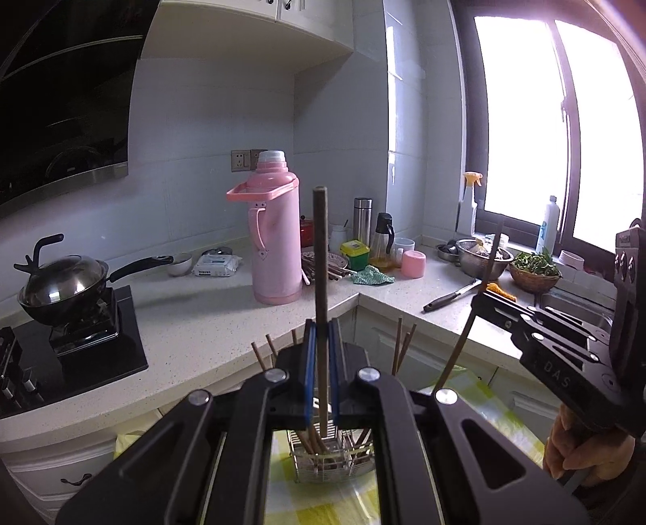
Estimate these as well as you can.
What's the z-distance of the surface at (x=417, y=98) from the camera?
81.1 centimeters
What's the range from the camera to the surface at (x=344, y=210)?
96.0 centimeters
I need to know which is nearer the camera, the surface at (x=278, y=369) or the surface at (x=221, y=321).
the surface at (x=278, y=369)
please estimate depth for the surface at (x=327, y=150)
94.4 centimeters
Of the surface at (x=211, y=258) and the surface at (x=313, y=317), is the latter farther from the camera?
nope
